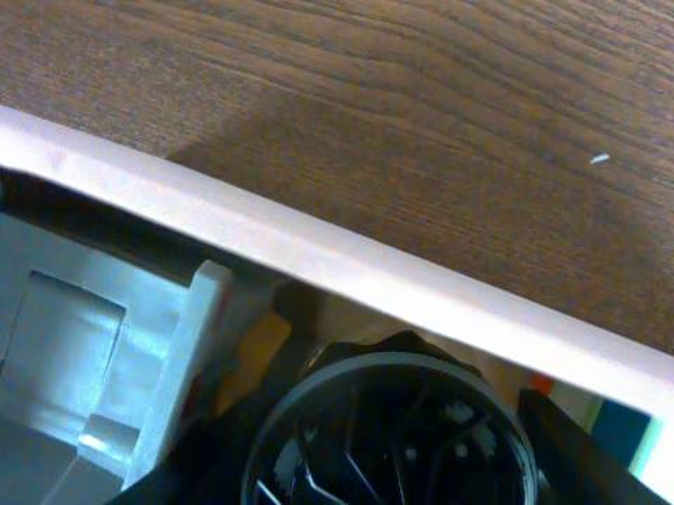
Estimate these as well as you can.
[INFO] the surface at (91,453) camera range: 7.8 centimeters
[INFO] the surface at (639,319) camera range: 12.7 centimeters
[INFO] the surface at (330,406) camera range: 7.7 centimeters
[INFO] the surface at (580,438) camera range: 6.9 centimeters
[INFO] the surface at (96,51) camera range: 14.4 centimeters
